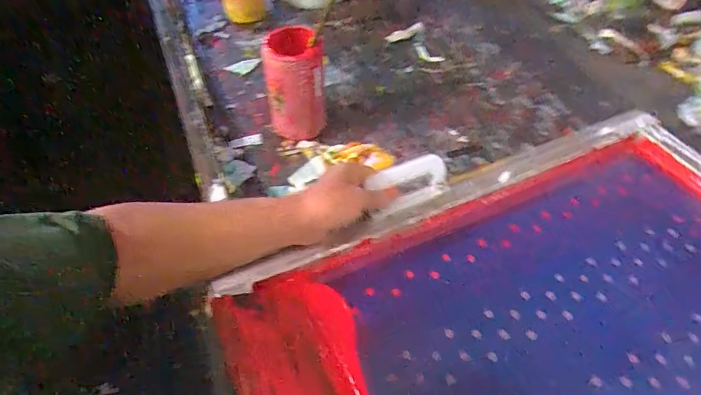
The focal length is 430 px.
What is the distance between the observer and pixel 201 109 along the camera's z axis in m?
0.84

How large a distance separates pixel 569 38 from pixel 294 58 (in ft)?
2.48

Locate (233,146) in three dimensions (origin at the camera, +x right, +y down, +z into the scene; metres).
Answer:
(-0.210, -0.091, 0.760)

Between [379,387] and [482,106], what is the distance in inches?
23.63

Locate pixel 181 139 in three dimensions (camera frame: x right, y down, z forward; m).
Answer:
(-0.274, -0.093, 0.684)

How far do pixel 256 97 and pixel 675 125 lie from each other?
826 mm

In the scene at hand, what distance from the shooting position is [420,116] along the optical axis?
2.682 ft

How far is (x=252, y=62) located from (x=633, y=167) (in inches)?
28.49

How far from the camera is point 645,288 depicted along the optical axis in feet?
1.78

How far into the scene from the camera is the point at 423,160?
22.83 inches

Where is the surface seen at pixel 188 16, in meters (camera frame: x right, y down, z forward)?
(-0.439, -0.491, 1.155)

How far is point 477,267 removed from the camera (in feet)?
1.79

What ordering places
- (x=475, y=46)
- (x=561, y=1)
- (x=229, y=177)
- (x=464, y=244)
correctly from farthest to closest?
1. (x=561, y=1)
2. (x=475, y=46)
3. (x=229, y=177)
4. (x=464, y=244)

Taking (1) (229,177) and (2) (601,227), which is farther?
(1) (229,177)

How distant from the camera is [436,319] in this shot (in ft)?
1.63

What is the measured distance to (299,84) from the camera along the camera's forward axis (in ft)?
2.21

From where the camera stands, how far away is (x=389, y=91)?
858 millimetres

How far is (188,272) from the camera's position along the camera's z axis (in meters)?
0.46

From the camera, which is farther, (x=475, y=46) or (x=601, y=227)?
(x=475, y=46)

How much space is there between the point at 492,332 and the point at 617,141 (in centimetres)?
41.9

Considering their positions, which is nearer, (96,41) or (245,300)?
(245,300)

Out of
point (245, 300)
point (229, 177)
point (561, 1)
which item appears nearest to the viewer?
point (245, 300)

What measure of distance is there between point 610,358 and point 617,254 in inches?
6.13
